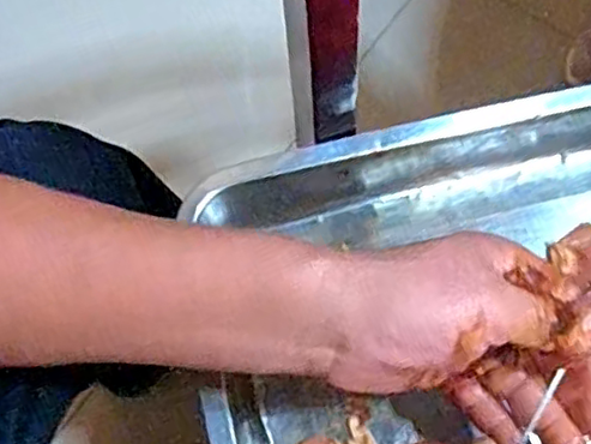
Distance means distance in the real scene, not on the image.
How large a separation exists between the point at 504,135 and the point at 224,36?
0.633 m

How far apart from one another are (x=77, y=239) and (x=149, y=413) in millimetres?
571

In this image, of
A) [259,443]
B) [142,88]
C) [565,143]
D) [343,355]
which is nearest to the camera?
[343,355]

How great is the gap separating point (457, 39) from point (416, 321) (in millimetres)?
835

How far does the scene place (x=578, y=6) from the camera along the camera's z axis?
981mm

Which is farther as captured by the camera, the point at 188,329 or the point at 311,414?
the point at 311,414

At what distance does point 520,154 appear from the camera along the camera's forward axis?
450 millimetres

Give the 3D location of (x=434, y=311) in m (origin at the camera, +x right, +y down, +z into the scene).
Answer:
(0.053, 0.034, 0.282)

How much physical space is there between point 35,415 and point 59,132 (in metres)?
0.157

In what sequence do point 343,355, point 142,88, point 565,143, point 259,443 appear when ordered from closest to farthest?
1. point 343,355
2. point 259,443
3. point 565,143
4. point 142,88

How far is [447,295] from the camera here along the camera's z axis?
283mm

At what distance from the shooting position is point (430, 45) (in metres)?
1.048

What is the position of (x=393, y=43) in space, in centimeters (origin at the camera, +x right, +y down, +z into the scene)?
(13.5, -24.3, 103.3)

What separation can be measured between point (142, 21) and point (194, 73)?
0.118 m

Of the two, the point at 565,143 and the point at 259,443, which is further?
the point at 565,143

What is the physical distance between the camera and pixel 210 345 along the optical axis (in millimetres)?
307

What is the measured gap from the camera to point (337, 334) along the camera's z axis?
29.0 centimetres

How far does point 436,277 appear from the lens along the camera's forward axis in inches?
11.27

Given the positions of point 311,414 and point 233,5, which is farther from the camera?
point 233,5

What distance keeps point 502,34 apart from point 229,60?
373mm

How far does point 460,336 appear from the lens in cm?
27.8

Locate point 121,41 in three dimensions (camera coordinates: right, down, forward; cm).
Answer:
(-22.9, -23.8, 102.8)

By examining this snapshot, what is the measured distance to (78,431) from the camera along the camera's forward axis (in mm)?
840
